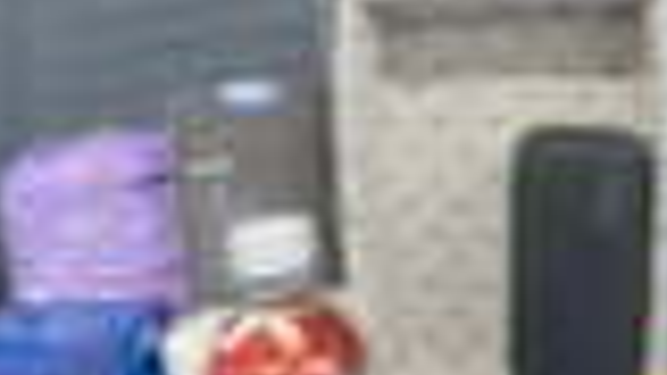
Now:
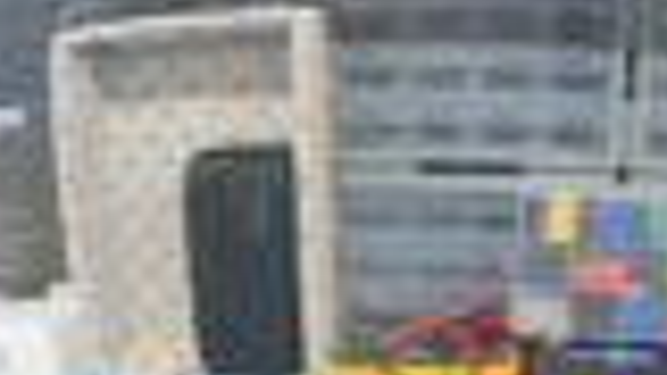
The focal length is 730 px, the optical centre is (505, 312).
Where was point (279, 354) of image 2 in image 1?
[617, 369]
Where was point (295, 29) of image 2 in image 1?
out of view
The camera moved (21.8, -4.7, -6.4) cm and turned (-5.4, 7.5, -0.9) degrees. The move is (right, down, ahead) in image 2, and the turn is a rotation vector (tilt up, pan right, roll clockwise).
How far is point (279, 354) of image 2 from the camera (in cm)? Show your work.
In image 1: (617, 369)
Lens distortion: too large to triangulate
Depth: about 64.3 cm
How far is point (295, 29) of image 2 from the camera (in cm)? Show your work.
In image 1: out of view, so can't triangulate
Depth: about 53.1 cm
